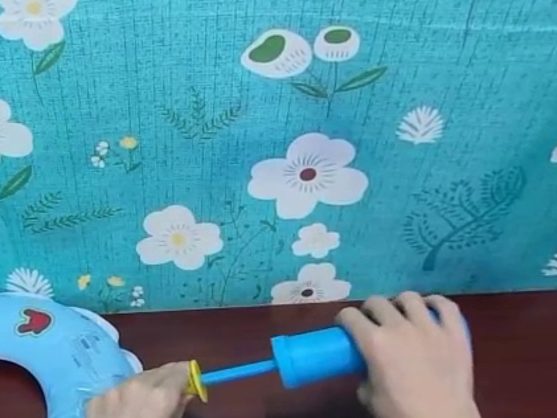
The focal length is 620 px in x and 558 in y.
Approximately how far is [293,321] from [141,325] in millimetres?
192

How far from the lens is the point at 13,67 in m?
0.527

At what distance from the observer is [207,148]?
62.3 centimetres

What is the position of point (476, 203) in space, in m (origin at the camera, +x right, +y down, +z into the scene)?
(0.193, -0.004, 0.700)

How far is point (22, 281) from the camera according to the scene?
696mm

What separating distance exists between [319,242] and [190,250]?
14.4 centimetres

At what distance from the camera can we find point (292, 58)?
582 mm

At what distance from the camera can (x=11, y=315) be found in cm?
64.2

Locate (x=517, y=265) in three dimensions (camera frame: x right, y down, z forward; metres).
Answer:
(0.265, 0.074, 0.799)

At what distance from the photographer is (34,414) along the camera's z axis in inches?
22.77

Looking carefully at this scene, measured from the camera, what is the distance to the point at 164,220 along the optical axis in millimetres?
673

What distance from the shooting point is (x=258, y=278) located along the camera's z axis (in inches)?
29.70

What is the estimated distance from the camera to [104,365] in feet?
1.967

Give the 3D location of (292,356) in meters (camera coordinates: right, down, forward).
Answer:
(0.012, 0.141, 0.552)
